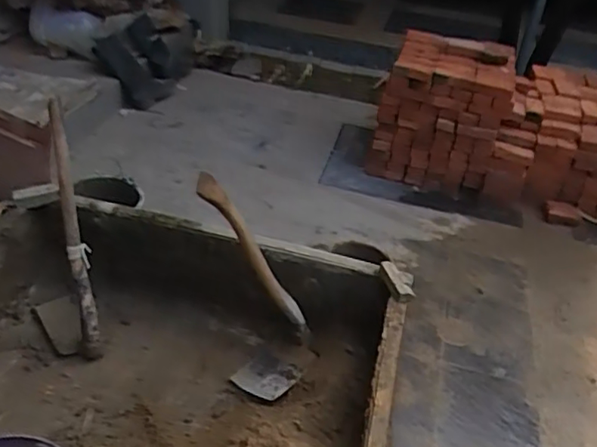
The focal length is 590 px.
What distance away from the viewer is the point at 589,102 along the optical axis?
256.5 centimetres

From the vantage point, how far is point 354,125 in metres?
2.834

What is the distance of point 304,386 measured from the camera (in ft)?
5.322

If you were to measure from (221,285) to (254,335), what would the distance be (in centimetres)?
18.8

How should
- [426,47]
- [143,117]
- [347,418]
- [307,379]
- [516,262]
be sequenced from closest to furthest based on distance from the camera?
[347,418], [307,379], [516,262], [426,47], [143,117]

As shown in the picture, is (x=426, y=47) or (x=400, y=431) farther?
(x=426, y=47)

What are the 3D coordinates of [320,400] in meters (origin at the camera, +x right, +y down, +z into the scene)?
(0.057, 0.456, 1.511)

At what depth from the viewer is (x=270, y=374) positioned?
169.4cm

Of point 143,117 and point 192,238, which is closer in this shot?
point 192,238

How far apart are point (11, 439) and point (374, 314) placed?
914mm

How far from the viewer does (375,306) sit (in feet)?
5.232

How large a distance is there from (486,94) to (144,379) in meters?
1.659

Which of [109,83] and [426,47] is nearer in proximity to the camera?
[426,47]

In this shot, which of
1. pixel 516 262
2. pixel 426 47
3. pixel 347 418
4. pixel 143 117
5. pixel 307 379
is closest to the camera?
pixel 347 418

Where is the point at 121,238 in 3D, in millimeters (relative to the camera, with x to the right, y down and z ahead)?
(-541, 47, 1792)

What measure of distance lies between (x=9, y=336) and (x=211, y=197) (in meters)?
0.882

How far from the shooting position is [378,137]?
254.4 centimetres

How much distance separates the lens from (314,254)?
1.752m

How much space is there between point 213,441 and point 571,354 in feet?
3.865

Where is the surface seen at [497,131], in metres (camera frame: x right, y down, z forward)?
(0.793, -0.369, 2.337)

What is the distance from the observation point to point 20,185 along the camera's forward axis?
1820 mm

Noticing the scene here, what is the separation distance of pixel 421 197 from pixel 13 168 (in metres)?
1.578

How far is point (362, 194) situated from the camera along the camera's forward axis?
2472 mm
